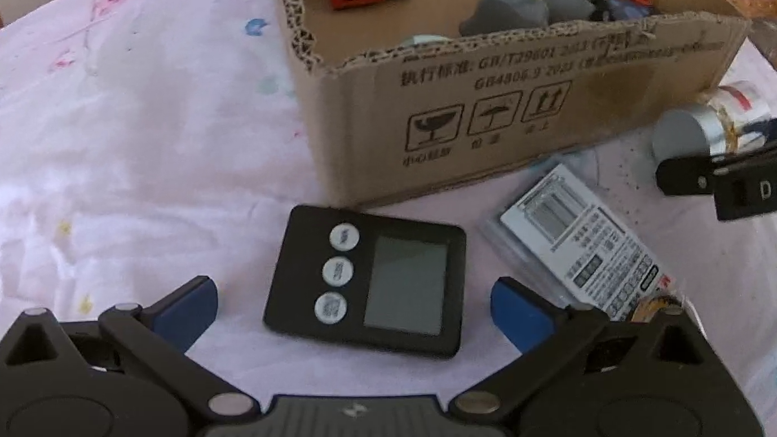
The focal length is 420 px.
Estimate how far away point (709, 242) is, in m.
0.156
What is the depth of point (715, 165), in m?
0.132
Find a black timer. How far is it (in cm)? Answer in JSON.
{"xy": [354, 276], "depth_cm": 14.6}
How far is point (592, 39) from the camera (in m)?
0.123
